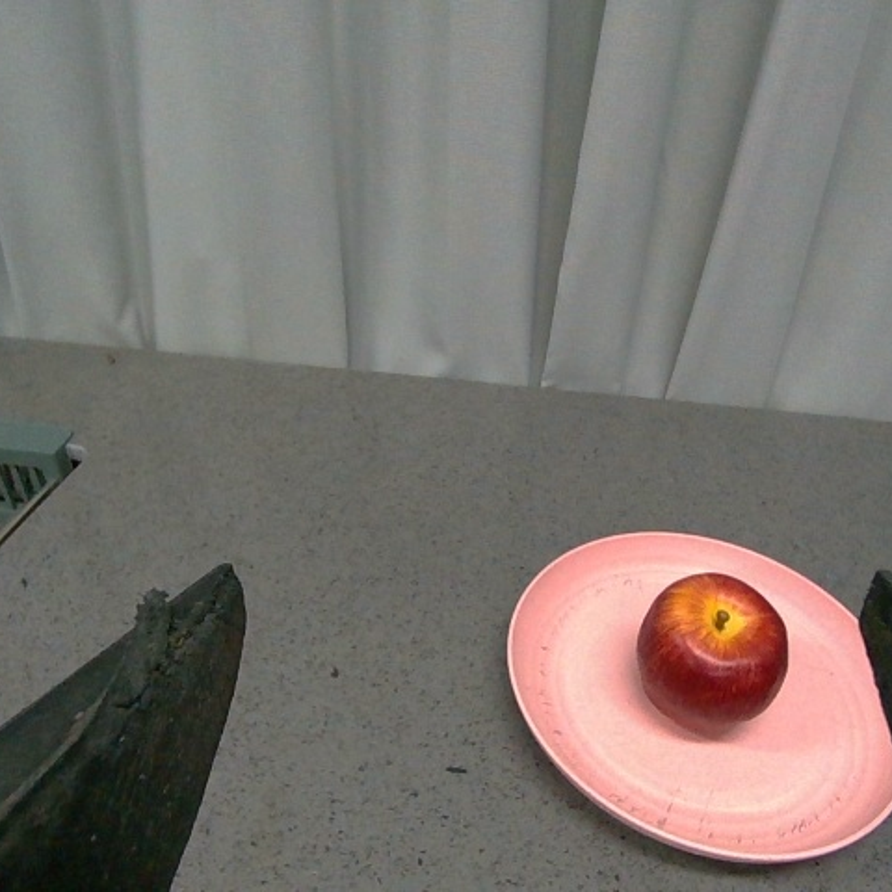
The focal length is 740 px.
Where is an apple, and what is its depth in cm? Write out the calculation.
Pixel: (712, 642)
Edges: (678, 721), (746, 584)
Apparent span = √((746 − 678)² + (721 − 584)²) = 153 px
Physical span ≈ 8.2 cm
Depth = focal length × physical span / apparent span = 740 × 8.2 / 153 = 39.7 cm
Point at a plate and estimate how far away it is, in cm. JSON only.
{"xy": [803, 781], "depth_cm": 39.1}
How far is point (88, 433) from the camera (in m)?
0.643
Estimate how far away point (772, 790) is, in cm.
38.7
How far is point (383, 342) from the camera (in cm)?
75.7
